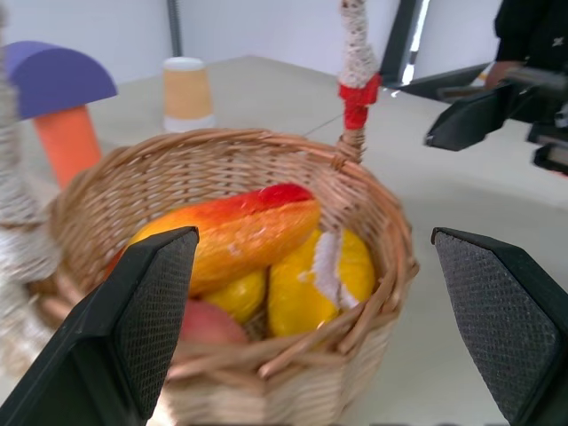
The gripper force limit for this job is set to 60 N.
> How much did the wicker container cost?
Can't tell from the photo.
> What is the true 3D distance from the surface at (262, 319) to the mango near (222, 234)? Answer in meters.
about 0.063 m
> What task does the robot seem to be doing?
It seems to be picking items out of a wicker basket or placing them into it.
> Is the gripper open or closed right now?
The gripper is open, with a wide gap between its two black fingers.
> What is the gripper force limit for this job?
The gripper force limit is 60 N.
